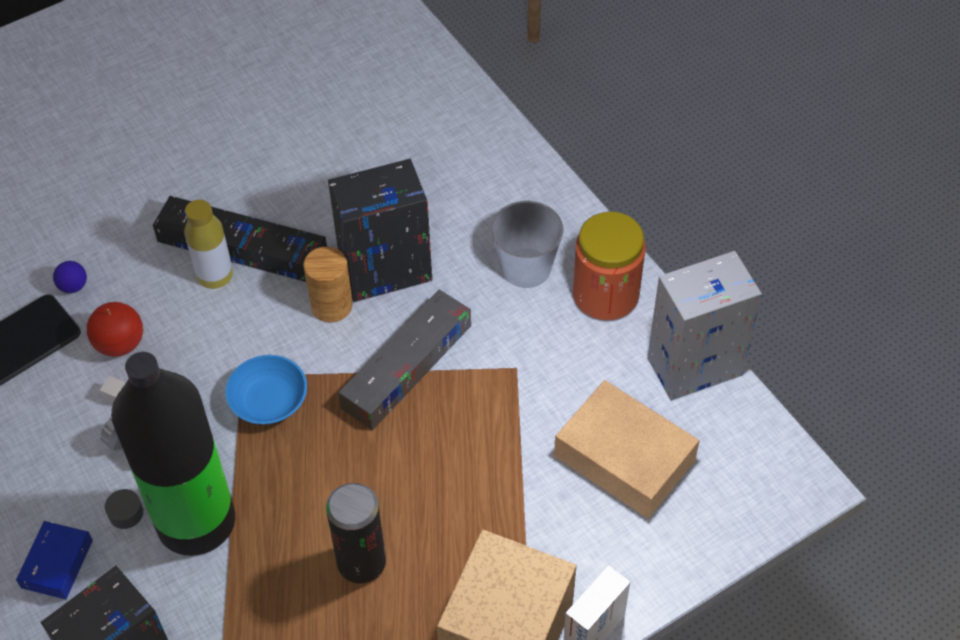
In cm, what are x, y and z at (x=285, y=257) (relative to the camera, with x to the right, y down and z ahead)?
(-23.4, -7.5, 185.1)

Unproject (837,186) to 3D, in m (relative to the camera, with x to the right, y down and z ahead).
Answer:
(0.720, -0.269, 3.096)

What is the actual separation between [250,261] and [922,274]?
157.5cm

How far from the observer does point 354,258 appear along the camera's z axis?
5.861ft

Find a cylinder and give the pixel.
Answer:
(328, 284)

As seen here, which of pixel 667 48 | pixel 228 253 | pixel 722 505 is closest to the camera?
pixel 722 505

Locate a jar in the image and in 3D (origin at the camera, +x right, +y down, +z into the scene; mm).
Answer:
(608, 265), at (146, -62, 1747)

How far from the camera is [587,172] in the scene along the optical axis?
10.249 feet

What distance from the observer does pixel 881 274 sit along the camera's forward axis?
9.742 ft

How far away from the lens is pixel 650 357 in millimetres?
1791

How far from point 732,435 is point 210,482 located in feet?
1.932

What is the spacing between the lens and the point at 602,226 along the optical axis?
1769 mm

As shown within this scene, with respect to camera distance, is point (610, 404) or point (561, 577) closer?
point (561, 577)

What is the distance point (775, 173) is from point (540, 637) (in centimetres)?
180.8

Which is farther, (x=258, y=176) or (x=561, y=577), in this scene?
(x=258, y=176)

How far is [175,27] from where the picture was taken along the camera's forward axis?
2125 mm

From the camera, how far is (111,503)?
5.514 ft

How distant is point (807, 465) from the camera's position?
1.721 meters

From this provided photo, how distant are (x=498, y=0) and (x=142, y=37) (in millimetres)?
1426
